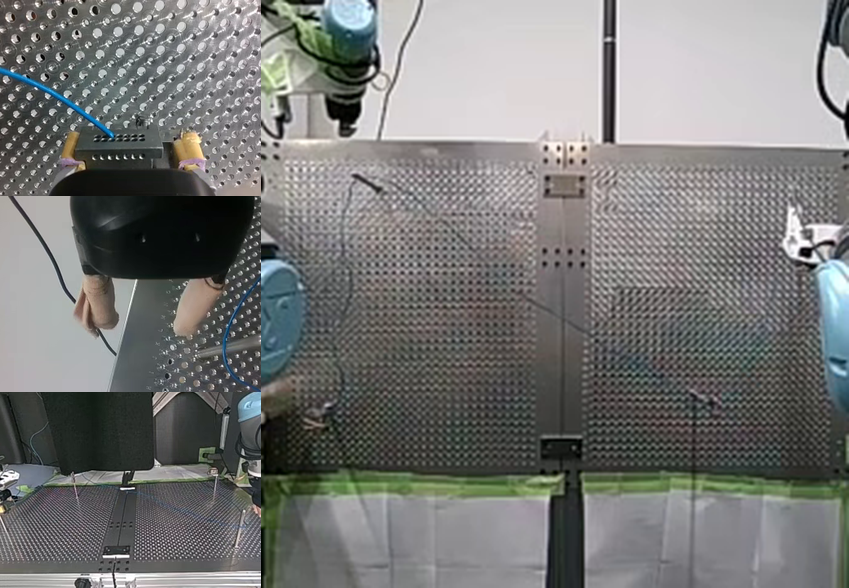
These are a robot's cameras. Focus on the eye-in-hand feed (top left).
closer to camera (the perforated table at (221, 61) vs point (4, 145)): perforated table at (221, 61)
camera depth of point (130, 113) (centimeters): 27.1
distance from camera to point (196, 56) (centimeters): 24.7
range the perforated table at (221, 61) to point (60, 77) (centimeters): 16.4
